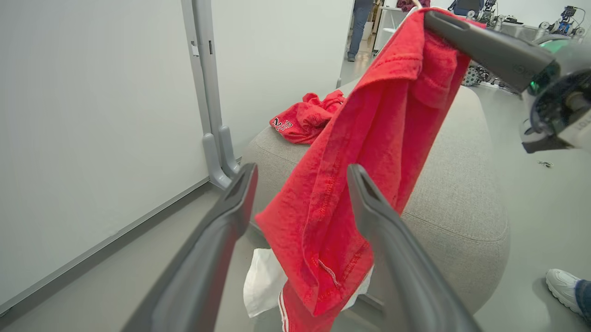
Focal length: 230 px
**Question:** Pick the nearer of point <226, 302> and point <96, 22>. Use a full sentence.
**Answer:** Of point <226, 302> and point <96, 22>, the lower depth value goes to point <96, 22>.

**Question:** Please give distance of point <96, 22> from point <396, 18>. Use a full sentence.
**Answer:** Between point <96, 22> and point <396, 18>, the distance is 3.762 m.

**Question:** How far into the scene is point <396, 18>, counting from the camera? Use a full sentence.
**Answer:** Point <396, 18> appears at a camera distance of 3.090 m.

